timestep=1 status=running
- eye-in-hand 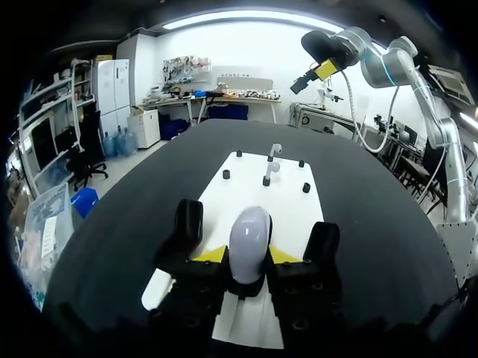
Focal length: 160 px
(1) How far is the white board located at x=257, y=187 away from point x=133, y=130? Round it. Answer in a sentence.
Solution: It's about 2.77 meters.
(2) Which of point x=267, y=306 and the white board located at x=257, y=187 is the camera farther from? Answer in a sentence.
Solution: The white board located at x=257, y=187 is the more distant one.
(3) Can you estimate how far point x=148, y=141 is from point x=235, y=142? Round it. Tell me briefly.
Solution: Somewhere around 2.52 meters.
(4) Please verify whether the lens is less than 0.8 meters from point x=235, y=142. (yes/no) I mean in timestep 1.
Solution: Yes
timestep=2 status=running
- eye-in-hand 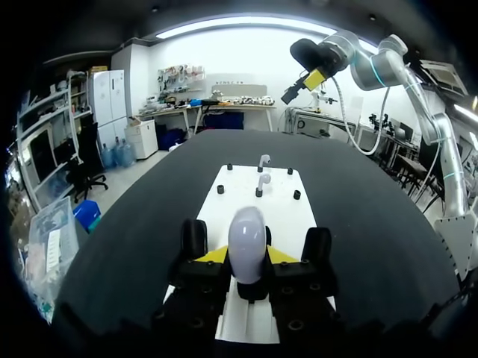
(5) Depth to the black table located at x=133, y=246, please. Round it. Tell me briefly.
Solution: Looks like 0.15 meters.
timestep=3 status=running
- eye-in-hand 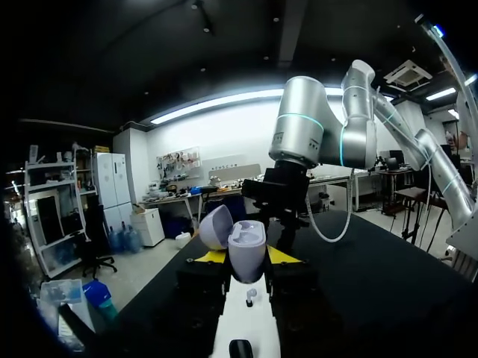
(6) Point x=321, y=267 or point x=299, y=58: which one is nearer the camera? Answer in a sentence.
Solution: The nearer one is point x=321, y=267.
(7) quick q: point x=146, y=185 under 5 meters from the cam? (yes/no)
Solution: Yes
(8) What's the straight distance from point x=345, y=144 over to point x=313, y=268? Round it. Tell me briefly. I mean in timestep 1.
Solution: Close to 0.59 meters.
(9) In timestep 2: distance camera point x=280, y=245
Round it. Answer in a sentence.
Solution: Its depth is about 0.17 meters.
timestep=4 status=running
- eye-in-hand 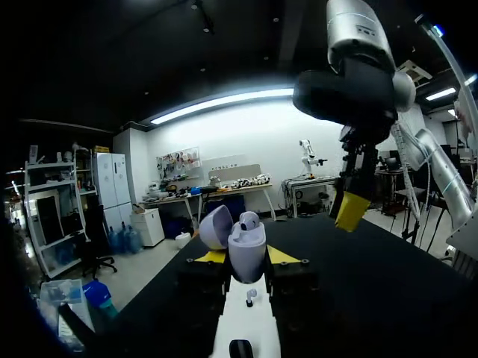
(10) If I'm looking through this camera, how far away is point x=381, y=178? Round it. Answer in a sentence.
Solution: The camera is 2.68 meters from point x=381, y=178.
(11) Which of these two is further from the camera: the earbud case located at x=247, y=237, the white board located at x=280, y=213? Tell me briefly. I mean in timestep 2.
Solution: The white board, by depth.
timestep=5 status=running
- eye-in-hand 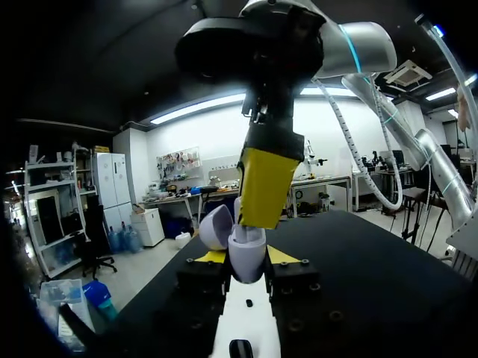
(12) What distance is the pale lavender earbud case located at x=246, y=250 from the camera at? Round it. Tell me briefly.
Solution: About 0.08 meters.
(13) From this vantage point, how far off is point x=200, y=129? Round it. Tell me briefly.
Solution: Around 3.17 meters.
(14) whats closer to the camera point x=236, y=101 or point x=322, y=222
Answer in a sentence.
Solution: Point x=322, y=222 is closer to the camera.
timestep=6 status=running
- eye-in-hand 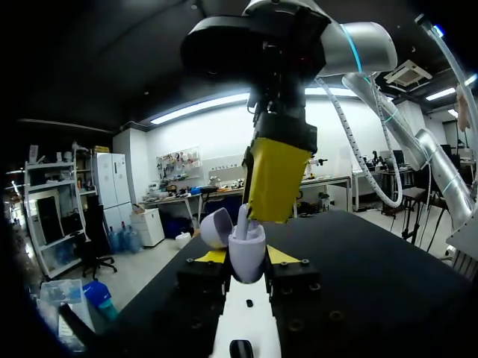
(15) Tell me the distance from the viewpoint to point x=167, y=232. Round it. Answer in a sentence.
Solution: I'd estimate 2.64 meters.
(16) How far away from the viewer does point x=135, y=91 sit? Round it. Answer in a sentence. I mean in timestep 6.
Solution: It's roughly 2.36 meters from the lens.
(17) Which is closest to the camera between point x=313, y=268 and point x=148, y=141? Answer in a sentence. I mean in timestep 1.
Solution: Point x=313, y=268 is closest.
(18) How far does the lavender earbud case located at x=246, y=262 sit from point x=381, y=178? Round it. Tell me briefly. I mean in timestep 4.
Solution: Estimated: 3.97 meters.
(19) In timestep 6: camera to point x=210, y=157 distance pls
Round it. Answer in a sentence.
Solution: The camera is 3.18 meters from point x=210, y=157.
